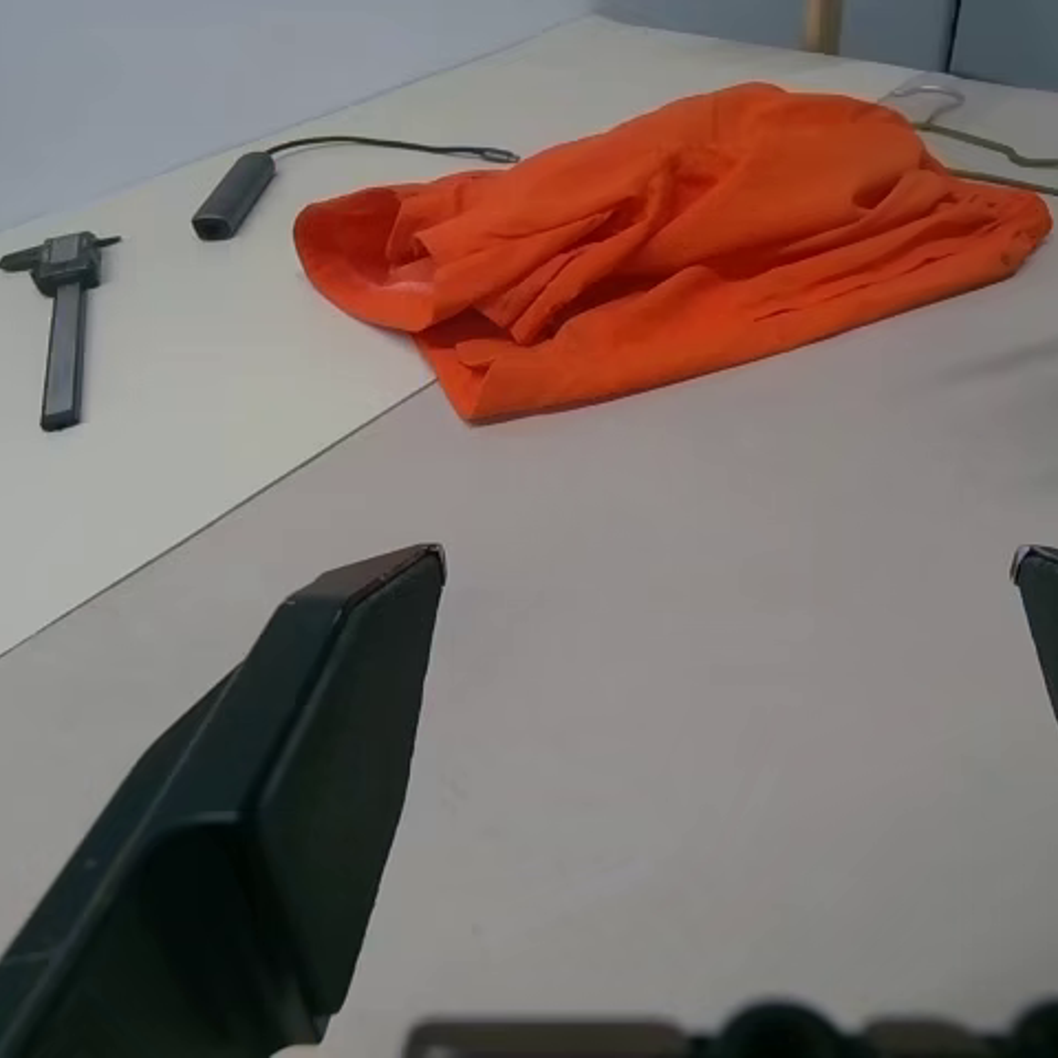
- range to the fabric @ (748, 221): 438 mm
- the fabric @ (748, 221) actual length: 328 mm
